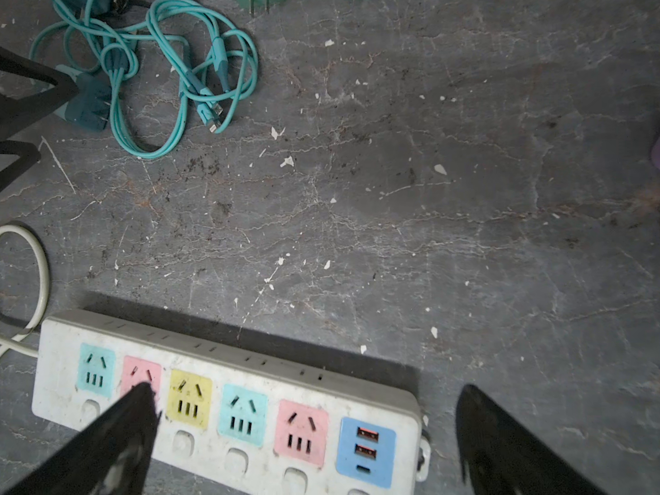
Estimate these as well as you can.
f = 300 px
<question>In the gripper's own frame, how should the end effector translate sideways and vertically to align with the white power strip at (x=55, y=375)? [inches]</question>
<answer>8.0 inches left, 5.0 inches down.</answer>
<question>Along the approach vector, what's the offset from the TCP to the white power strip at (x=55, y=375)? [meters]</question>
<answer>About 0.108 meters.</answer>
